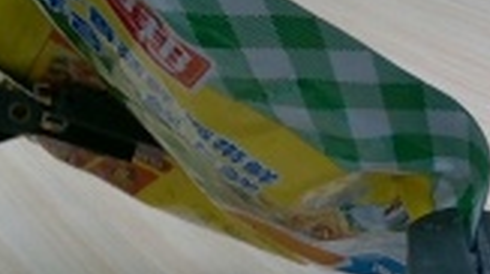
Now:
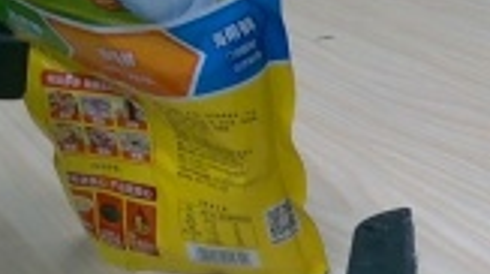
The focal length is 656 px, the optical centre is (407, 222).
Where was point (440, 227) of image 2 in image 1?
hidden
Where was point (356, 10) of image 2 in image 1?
[346, 7]
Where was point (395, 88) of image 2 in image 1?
hidden
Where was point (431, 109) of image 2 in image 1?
hidden
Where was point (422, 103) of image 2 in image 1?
hidden
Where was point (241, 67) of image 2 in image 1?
hidden
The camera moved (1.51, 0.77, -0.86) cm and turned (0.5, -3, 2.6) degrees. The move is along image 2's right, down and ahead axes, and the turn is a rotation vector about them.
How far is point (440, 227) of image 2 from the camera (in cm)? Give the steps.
Same point in image 1: hidden, so can't triangulate
Depth ~ 34.3 cm
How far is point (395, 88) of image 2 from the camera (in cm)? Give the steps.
Same point in image 1: hidden, so can't triangulate
Depth ~ 46.6 cm
